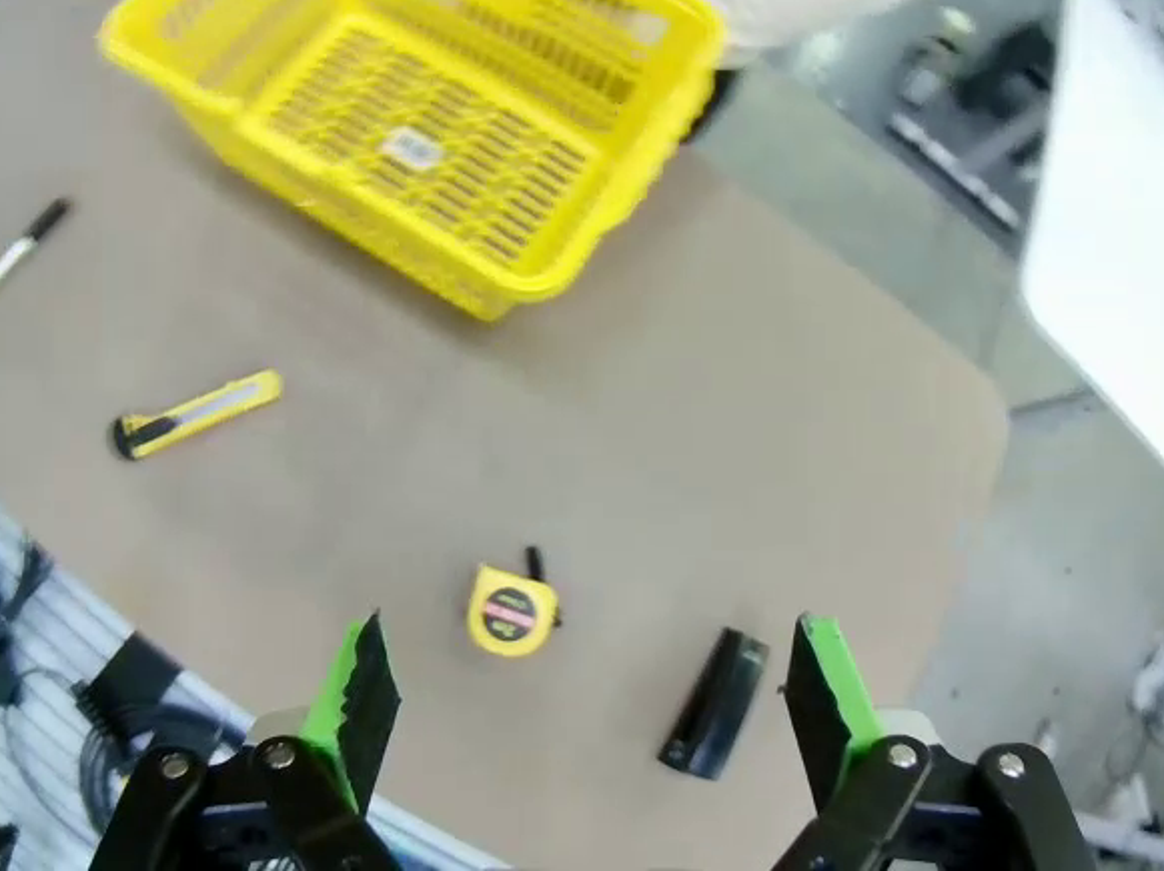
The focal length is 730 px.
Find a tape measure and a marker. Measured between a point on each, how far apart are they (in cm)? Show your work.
Tape measure: at (513, 611), depth ≈ 50.2 cm
Marker: at (55, 211), depth ≈ 49.2 cm
Difference in the image plane ≈ 51.0 cm
Depth difference = 50.2 - 49.2 = 1.0 cm
Straight-line distance = sqrt(difference in the image plane^2 + depth difference^2) = sqrt(51.0^2 + 1.0^2) = 51.0 cm
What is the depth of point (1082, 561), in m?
1.708
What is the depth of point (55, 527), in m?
0.459
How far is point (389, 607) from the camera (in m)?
0.506
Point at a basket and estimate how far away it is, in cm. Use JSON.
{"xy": [465, 85], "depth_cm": 58.5}
